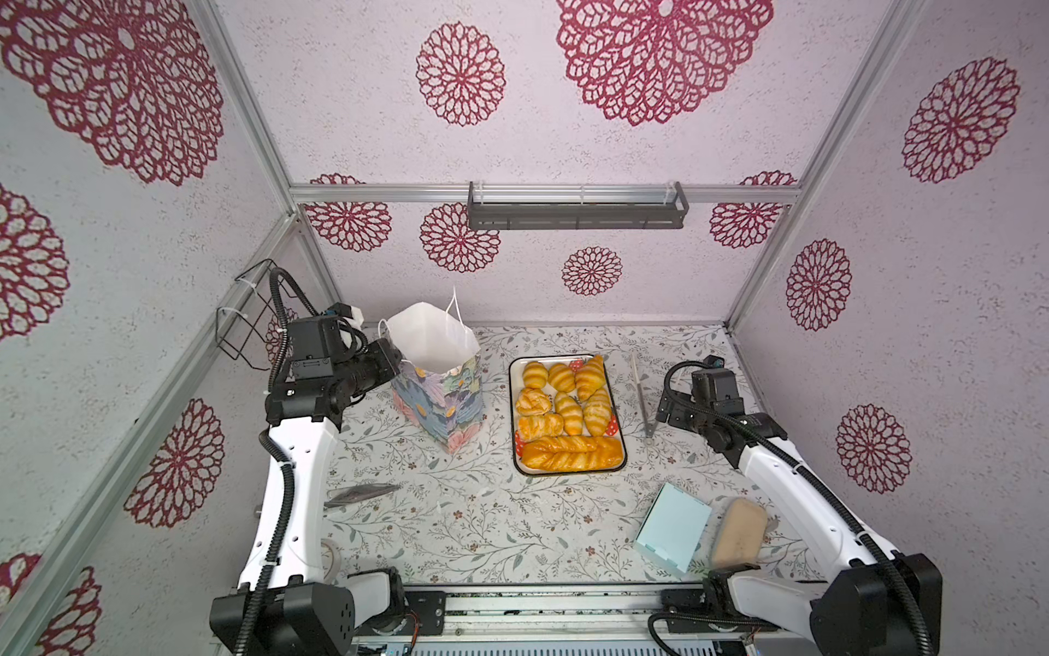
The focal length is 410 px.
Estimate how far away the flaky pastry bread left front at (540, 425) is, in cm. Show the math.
Edge pixels: (516, 429), (564, 421)
Physical span ≈ 11.6 cm
Span in the image = √((564 − 516)² + (429 − 421)²) = 49 px
Depth = focal length × physical span ÷ span in the image = 410 × 11.6 ÷ 49 = 97.1 cm
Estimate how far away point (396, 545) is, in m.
0.84
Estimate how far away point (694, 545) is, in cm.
79.6
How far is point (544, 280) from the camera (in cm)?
117.5
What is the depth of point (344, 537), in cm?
85.1
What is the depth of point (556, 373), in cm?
107.3
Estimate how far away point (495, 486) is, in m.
0.92
